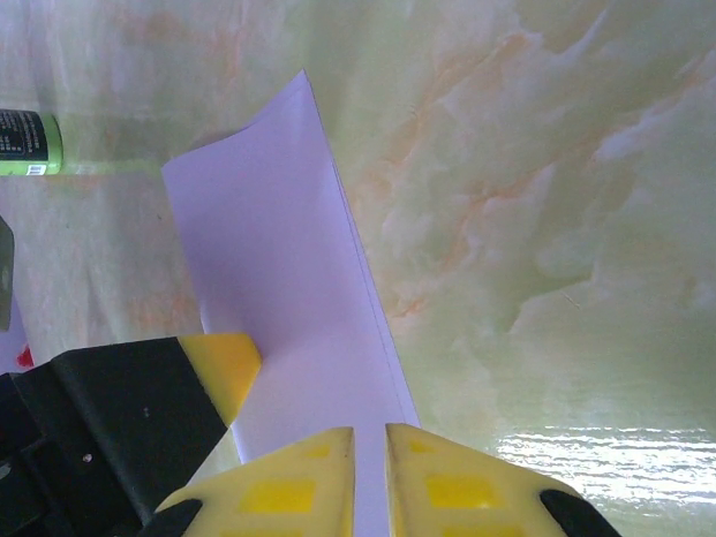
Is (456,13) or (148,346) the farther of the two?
(148,346)

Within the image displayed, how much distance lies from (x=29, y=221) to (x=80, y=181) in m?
0.192

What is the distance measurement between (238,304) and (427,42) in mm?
144

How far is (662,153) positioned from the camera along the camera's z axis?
0.093 metres

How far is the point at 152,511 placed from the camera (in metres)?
0.134

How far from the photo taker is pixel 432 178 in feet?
0.432

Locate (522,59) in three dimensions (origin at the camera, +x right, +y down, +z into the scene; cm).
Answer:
(4.0, -5.1, 10.9)

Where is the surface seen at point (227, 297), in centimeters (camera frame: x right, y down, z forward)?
(-6.4, 1.5, 22.2)

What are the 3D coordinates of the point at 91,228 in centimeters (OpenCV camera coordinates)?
(-20.4, -3.0, 34.2)

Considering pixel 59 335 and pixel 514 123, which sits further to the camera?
pixel 59 335

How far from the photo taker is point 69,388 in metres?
0.135

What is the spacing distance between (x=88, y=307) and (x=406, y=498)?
398 mm

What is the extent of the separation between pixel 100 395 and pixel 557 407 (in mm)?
132

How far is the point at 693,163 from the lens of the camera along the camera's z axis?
90mm

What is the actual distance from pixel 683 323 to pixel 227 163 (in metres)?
0.178

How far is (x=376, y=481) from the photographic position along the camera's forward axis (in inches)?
6.71

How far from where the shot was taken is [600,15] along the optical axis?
0.316 ft

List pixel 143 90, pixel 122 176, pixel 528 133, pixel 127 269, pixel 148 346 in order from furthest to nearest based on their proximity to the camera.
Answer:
pixel 127 269, pixel 122 176, pixel 143 90, pixel 148 346, pixel 528 133

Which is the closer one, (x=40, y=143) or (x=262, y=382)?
(x=262, y=382)

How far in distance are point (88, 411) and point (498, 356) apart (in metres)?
0.122

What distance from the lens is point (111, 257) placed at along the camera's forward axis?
0.323 meters

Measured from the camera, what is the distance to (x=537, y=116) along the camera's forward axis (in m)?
0.109

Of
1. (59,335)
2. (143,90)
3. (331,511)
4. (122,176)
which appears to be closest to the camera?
(331,511)
